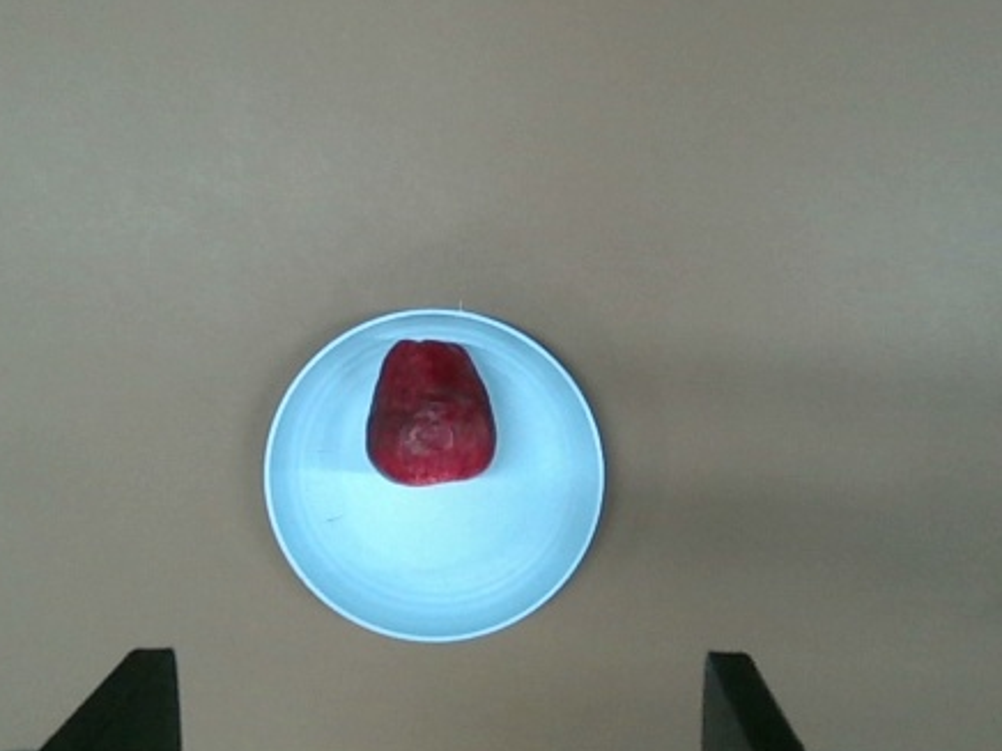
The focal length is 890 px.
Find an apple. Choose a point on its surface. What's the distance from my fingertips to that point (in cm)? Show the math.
Where the fingertips would meet: at (440, 704), depth ≈ 16.4 cm
Apple: at (433, 416), depth ≈ 46.3 cm
Ahead = object depth − fingertip depth = 46.3 − 16.4 = 29.9 cm
Right of the fingertips ≈ -2.3 cm
Down from the fingertips ≈ -3.7 cm
Total distance = √(ahead² + right² + down²) = √(29.9² + (-2.3)² + (-3.7)²) = 30.2 cm
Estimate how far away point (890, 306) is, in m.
0.54
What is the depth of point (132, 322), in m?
0.53
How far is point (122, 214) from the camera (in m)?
0.53
